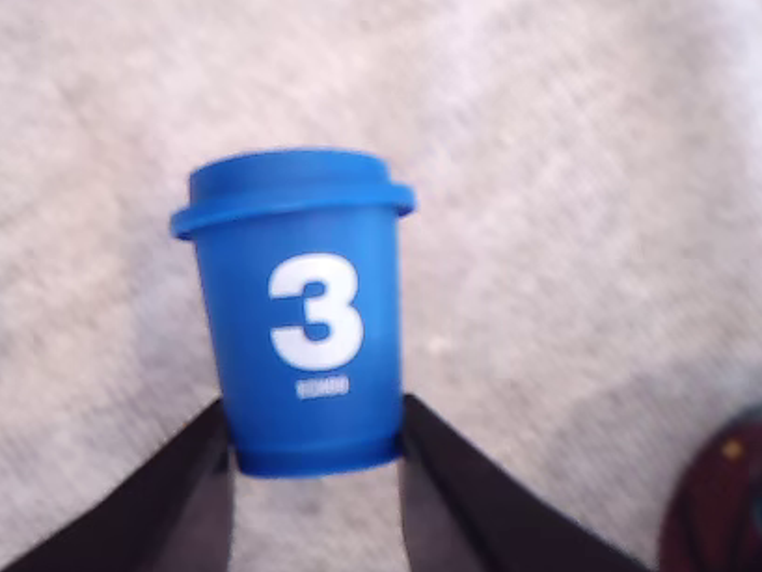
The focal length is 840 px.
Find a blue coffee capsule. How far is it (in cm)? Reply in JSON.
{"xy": [302, 312], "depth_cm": 11.0}
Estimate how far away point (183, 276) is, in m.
0.164
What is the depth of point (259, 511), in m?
0.161
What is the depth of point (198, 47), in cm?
16.9
